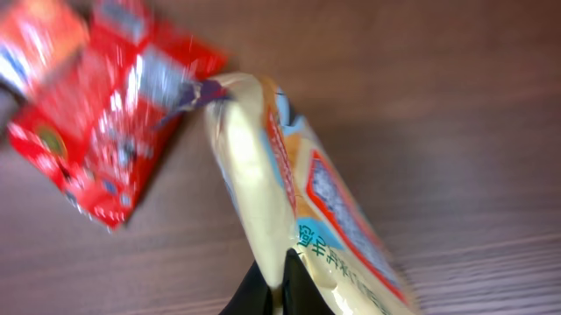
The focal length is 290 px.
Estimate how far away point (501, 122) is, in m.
0.24
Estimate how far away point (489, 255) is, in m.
0.24
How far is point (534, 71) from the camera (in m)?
0.24
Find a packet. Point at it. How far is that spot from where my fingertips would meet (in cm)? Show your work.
Where the fingertips would meet: pixel (277, 260), depth ≈ 9.5 cm
Packet: pixel (88, 135), depth ≈ 21.2 cm
Forward = object depth − fingertip depth = 21.2 − 9.5 = 11.7 cm
Right of the fingertips ≈ -14.2 cm
Down from the fingertips ≈ -5.1 cm
Distance = √(forward² + right² + down²) = √(11.7² + (-14.2)² + (-5.1)²) = 19.1 cm
